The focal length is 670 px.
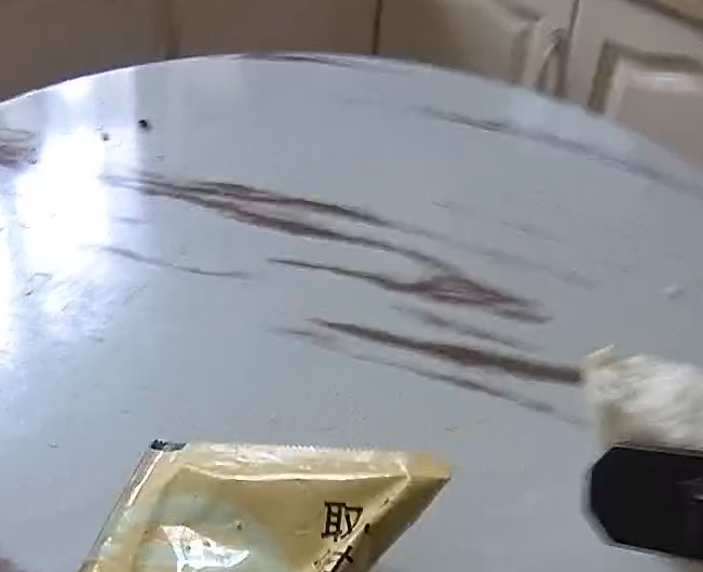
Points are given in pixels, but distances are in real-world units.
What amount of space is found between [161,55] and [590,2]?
25.51 inches

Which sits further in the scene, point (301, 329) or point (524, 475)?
point (301, 329)

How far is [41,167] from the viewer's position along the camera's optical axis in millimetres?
374

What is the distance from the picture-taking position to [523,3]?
103.5 cm

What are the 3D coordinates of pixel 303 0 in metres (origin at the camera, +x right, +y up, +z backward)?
(-0.069, 0.504, -1.145)

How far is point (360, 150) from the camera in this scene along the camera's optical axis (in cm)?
41.1

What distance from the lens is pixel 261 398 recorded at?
236 millimetres

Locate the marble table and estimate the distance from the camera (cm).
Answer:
(59, 362), 24.1 cm

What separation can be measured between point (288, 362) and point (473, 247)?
125 mm

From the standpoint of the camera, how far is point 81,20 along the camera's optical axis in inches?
35.98

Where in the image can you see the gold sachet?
[232, 556]

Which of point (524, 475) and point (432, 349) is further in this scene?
point (432, 349)

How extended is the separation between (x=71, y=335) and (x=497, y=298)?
177 millimetres

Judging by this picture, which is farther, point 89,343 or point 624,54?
point 624,54

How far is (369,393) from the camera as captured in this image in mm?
243

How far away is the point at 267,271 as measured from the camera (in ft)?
0.98

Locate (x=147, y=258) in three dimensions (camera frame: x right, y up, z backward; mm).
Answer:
(-89, 14, -301)

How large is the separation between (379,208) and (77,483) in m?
0.21

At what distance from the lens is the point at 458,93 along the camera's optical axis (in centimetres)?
52.3
